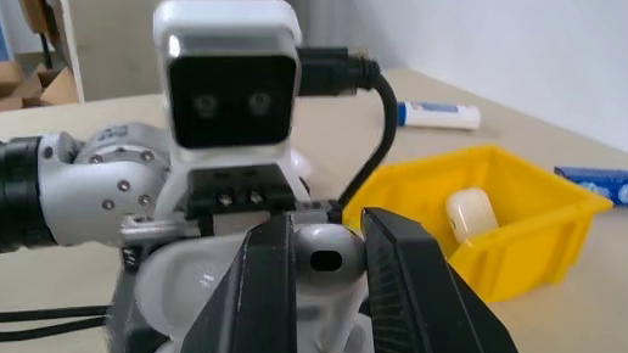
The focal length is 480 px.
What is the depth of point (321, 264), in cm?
9.7
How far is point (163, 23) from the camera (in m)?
0.145
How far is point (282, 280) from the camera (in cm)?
7.0
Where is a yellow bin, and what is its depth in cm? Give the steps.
Location: (527, 256)
Opposite edges: (392, 165), (572, 264)
Size in pixels = √((572 − 392)² + (264 − 165)²) = 205 px
True size ≈ 17.0 cm
Depth = focal length × true size / size in pixels = 480 × 17.0 / 205 = 39.8 cm
